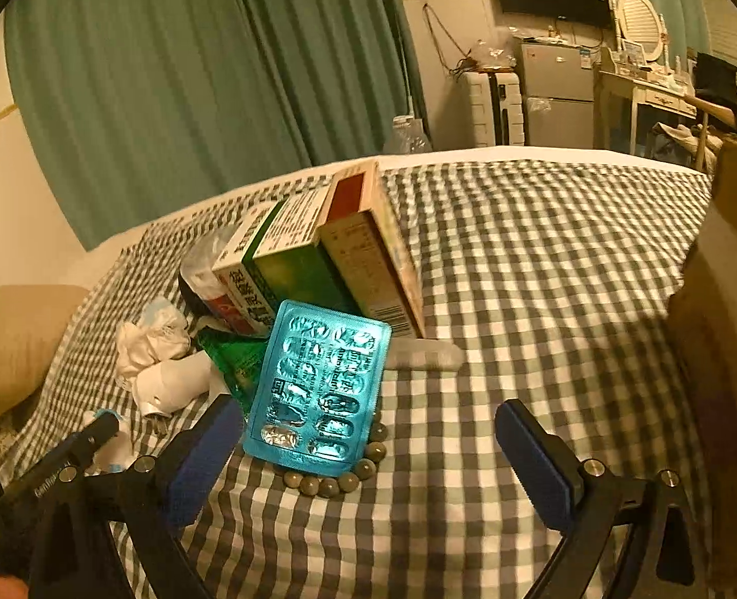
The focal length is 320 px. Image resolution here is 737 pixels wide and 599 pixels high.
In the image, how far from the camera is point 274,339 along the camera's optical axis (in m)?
0.174

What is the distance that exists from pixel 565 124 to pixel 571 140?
0.098 m

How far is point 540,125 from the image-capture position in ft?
4.029

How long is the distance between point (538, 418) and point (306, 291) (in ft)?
0.509

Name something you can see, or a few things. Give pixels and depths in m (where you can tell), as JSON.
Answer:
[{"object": "bead bracelet", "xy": [342, 481]}, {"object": "blue blister pack", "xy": [320, 389], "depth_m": 0.168}, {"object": "brown cardboard box", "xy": [729, 323]}, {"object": "pale cylinder", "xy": [424, 357], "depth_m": 0.199}, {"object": "boxes", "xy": [320, 251], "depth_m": 0.165}, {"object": "green bottle", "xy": [233, 361], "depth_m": 0.184}]

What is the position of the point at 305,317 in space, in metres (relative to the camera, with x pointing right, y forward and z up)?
(-0.036, 0.179, -0.010)

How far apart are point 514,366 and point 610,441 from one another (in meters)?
0.080

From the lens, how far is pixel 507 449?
90mm

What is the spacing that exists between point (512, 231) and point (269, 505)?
11.32 inches

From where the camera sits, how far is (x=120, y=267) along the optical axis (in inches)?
17.73

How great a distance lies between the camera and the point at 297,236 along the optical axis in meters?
0.170

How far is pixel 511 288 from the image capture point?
8.78 inches

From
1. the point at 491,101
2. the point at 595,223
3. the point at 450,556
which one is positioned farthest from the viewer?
the point at 491,101

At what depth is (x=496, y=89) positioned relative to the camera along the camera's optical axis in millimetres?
1160

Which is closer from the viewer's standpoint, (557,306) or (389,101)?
(557,306)

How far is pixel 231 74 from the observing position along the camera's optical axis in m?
1.292

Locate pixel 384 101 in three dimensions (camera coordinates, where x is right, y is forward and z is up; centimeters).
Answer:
(9.8, 168.6, 122.6)

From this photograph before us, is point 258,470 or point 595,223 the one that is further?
point 595,223
